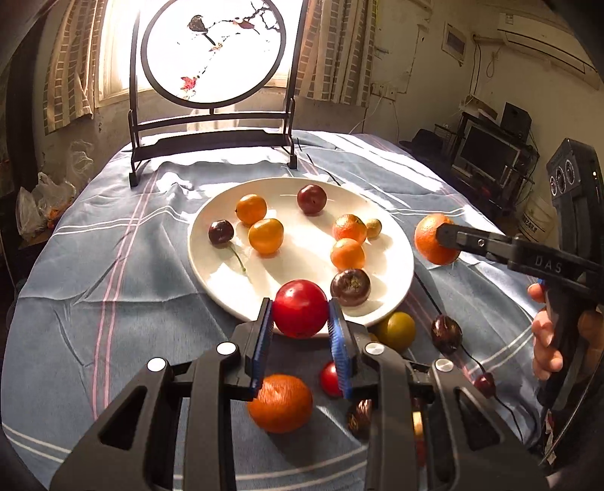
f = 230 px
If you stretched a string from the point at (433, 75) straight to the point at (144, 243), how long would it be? 1776 mm.
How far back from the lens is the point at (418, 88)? 1106 mm.
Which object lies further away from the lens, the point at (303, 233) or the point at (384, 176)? The point at (384, 176).
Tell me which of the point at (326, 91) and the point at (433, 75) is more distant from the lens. The point at (433, 75).
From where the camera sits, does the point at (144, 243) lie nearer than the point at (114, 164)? Yes.
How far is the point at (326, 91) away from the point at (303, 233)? 930 mm.
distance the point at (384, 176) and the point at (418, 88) 1193 mm.
